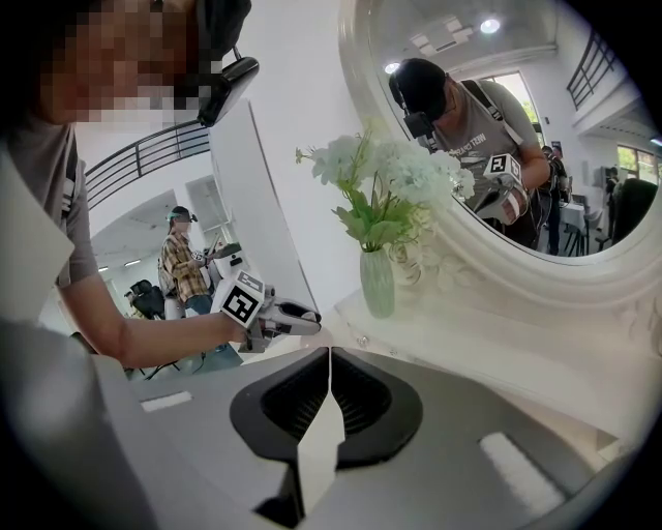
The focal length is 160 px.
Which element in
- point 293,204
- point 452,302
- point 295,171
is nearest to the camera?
point 452,302

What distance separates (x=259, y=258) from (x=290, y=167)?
1.660ft

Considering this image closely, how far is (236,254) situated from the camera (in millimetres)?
1935

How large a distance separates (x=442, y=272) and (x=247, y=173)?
93.8 cm

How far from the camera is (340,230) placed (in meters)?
0.51

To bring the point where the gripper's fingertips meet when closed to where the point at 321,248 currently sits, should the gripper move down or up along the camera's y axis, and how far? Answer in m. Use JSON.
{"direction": "up", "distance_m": 0.129}

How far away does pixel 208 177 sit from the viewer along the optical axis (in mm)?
2418

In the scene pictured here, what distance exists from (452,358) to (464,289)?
11.7 cm

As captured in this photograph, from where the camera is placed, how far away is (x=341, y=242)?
1.764ft

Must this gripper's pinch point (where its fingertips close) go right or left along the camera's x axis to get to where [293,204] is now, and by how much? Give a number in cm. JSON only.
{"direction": "left", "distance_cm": 18.3}

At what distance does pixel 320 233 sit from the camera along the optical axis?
632mm

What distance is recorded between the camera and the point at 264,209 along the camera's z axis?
79.1cm

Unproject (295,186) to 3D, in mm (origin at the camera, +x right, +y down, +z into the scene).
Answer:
(-163, -352, 639)

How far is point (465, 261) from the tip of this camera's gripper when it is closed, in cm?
22.7

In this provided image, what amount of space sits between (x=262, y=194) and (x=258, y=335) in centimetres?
76.3

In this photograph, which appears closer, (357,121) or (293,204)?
(357,121)

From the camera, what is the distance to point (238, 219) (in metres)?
0.74

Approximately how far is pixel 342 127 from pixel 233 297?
1.476 ft

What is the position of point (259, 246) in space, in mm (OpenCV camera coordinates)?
(-408, -108, 822)

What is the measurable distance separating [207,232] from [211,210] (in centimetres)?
45.2

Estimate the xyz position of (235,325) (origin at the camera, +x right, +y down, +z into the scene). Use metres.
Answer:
(-0.184, 0.113, 0.260)

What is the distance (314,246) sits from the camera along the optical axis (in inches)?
28.53

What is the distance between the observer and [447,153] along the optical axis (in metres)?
0.15

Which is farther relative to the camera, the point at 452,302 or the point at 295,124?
the point at 295,124

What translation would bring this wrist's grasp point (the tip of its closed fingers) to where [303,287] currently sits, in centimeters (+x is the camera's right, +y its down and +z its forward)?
(-18.1, 8.5, 90.6)

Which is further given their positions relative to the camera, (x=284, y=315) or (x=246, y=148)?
(x=246, y=148)

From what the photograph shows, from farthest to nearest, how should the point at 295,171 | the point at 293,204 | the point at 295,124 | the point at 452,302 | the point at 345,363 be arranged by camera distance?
the point at 293,204, the point at 295,171, the point at 295,124, the point at 452,302, the point at 345,363
